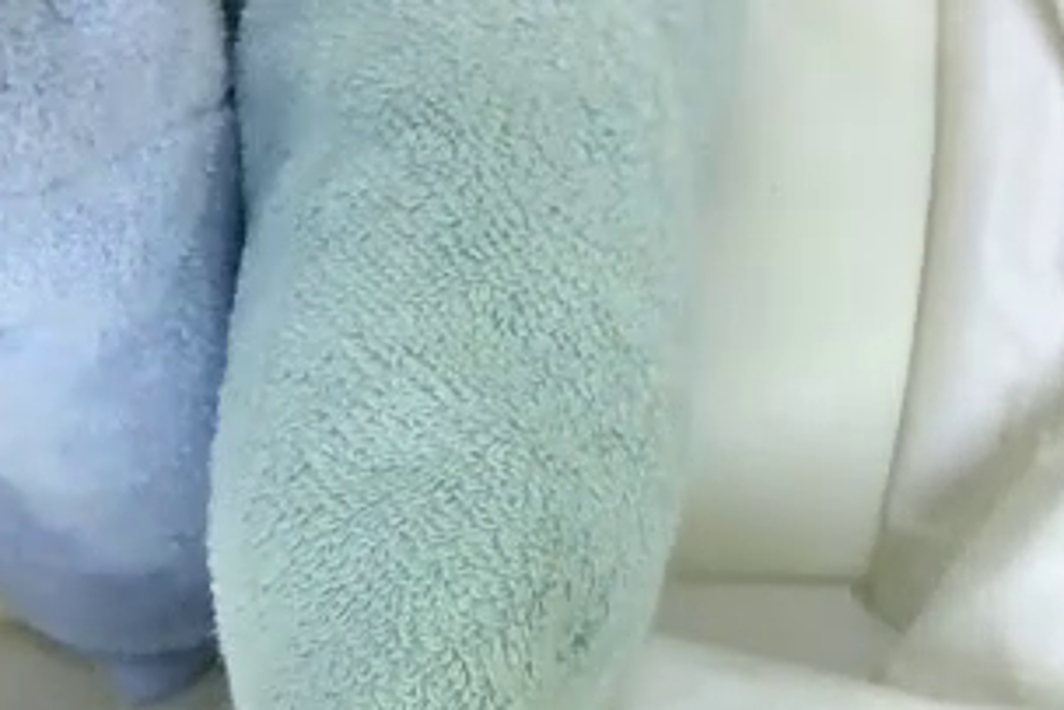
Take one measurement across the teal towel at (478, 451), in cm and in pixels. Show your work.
Real span ≈ 5.2 cm
Opposite edges: (217, 454), (683, 449)
Apparent span = √((683 − 217)² + (454 − 449)²) = 466 px
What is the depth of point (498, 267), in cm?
13.4
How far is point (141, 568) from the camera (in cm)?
23.5
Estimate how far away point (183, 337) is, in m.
0.192
